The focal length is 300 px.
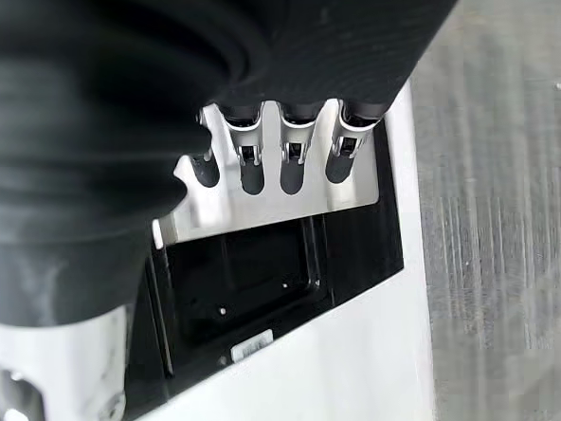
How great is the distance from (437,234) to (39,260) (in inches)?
29.22

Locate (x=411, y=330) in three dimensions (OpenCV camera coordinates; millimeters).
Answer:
(287, 264, 652)

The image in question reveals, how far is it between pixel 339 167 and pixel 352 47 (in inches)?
4.18

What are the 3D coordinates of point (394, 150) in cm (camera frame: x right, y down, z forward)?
(23.7, -12.4, 64.1)

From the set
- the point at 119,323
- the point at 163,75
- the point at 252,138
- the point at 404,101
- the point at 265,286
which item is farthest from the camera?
the point at 404,101

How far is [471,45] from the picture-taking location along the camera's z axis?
1.951 ft

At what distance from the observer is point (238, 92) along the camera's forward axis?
0.08 meters

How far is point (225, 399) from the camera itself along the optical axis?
0.31 m

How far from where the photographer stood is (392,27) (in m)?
0.07

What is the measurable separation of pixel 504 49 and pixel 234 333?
66.3 cm

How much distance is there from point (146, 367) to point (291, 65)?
27.6cm

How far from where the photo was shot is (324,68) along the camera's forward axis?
7.7 centimetres

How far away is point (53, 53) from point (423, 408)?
34.23 inches

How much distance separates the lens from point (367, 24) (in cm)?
6.5

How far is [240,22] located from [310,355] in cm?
43.1

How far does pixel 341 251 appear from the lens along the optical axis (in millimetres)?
473

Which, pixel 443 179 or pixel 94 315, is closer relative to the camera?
pixel 94 315

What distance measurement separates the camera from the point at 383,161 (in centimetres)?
58.5

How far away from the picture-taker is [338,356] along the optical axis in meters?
0.46

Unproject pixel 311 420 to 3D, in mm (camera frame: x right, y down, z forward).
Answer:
(43, 294, 403)

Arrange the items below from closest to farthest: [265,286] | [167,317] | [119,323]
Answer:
[119,323] < [167,317] < [265,286]

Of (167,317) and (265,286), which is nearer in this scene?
(167,317)

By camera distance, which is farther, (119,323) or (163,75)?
(119,323)
